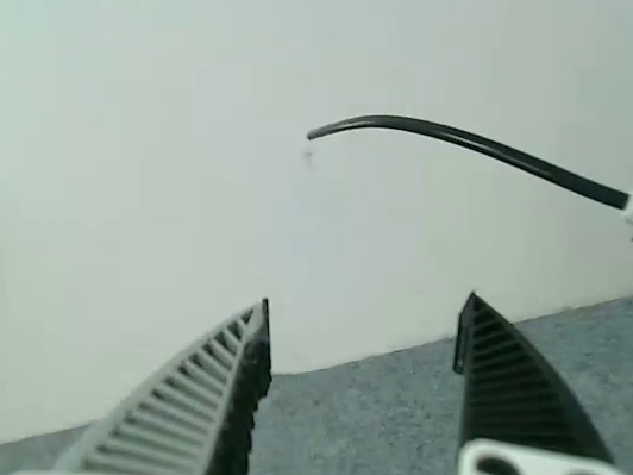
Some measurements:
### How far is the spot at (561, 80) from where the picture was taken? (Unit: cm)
47.7 cm, roughly.

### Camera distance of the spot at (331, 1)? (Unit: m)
Somewhere near 0.447 m.

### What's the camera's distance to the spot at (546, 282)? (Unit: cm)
The depth is 54.5 cm.

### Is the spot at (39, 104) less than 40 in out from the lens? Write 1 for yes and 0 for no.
1

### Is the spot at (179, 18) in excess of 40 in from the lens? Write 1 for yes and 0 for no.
0

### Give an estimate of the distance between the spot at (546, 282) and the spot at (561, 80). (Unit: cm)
That's roughly 20.0 cm.

